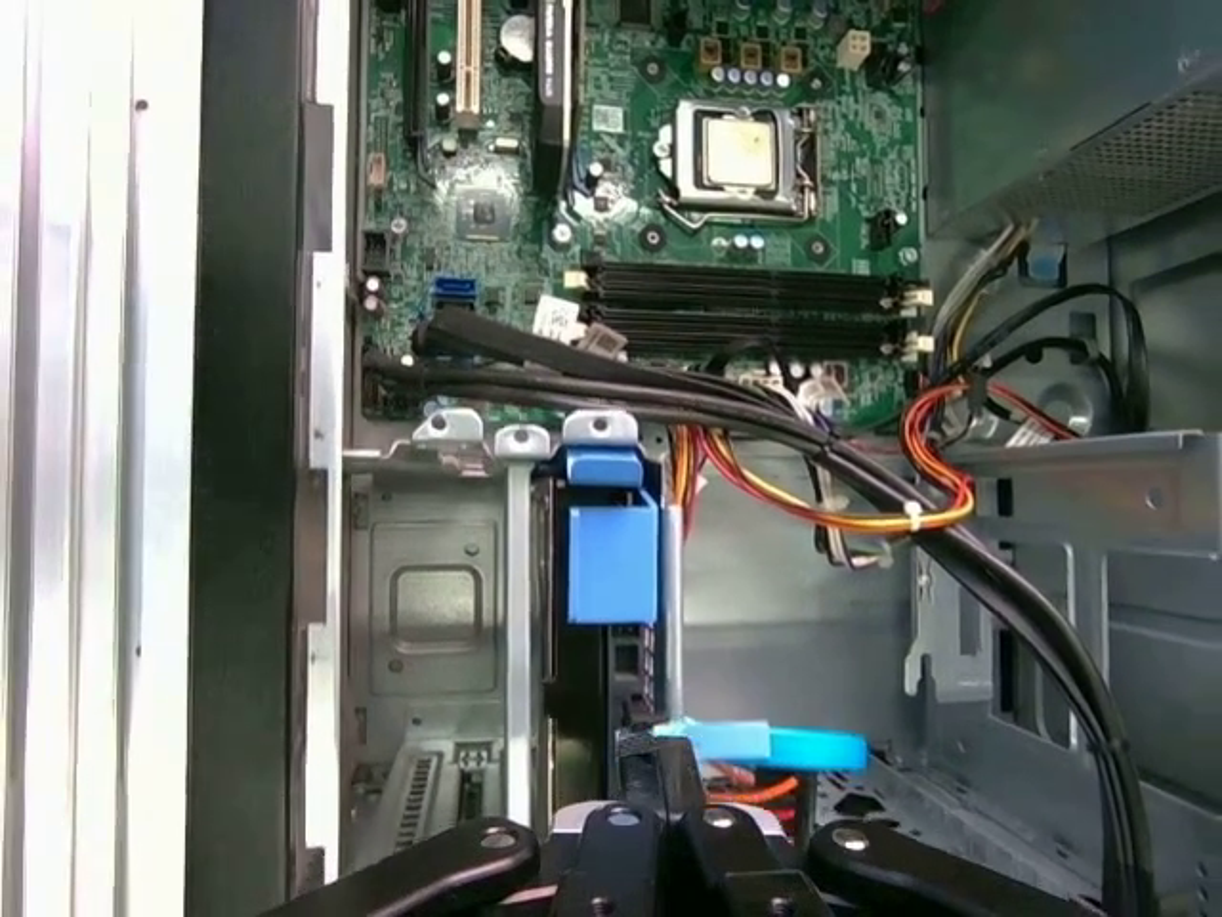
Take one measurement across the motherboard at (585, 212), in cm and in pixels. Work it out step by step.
Actual span ≈ 24.5 cm
Edge pixels: (361, 212), (917, 212)
Span in the image = 917 − 361 = 556 px
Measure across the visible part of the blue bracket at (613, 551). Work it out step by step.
Actual span ≈ 4.0 cm
Edge pixels: (611, 448), (616, 624)
Span in the image = √((616 − 611)² + (624 − 448)²) = 176 px
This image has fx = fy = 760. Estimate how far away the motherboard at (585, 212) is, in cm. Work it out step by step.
Distance from the camera = focal length × actual span ÷ span in the image = 760 × 24.5 ÷ 556 = 33.5 cm
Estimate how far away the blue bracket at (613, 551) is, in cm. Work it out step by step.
Distance from the camera = focal length × actual span ÷ span in the image = 760 × 4.0 ÷ 176 = 17.3 cm
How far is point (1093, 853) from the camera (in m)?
0.24
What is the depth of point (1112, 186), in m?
0.30
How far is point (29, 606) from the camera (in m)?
0.29
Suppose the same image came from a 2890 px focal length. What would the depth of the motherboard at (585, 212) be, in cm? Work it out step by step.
Distance from the camera = focal length × actual span ÷ span in the image = 2890 × 24.5 ÷ 556 = 127.3 cm
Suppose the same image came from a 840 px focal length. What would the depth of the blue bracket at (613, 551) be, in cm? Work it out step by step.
Distance from the camera = focal length × actual span ÷ span in the image = 840 × 4.0 ÷ 176 = 19.1 cm
